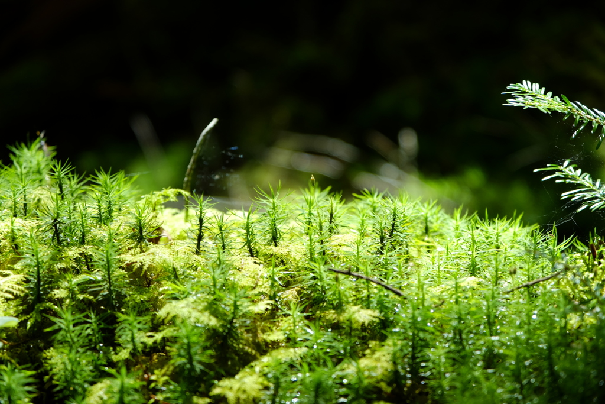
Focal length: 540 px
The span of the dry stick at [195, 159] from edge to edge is 0.5 cm.
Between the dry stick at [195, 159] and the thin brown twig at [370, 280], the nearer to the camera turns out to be the thin brown twig.
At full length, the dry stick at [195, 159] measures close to 9.8 cm.
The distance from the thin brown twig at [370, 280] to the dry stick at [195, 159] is 24.4 cm.
